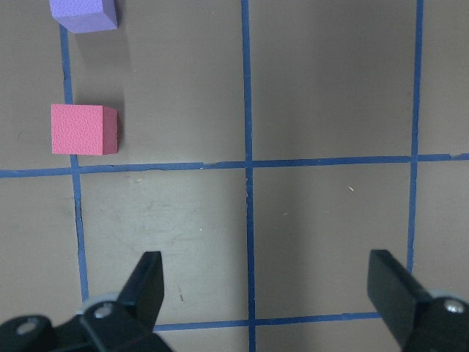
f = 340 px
1. When laying out callouts, which side of the purple block seen at x=83, y=14, left or right, is farther from the gripper?
A) right
B) left
B
2. Trimming the image upward from its lower edge, which of the purple block seen at x=83, y=14 or the red-pink block seen at x=83, y=129 is the first to be trimmed off?
A) the red-pink block
B) the purple block
A
3. Nudging the purple block seen at x=83, y=14 sideways with fingers on its right side in the camera's view: toward the gripper or away from the gripper?
A) away from the gripper
B) toward the gripper
A
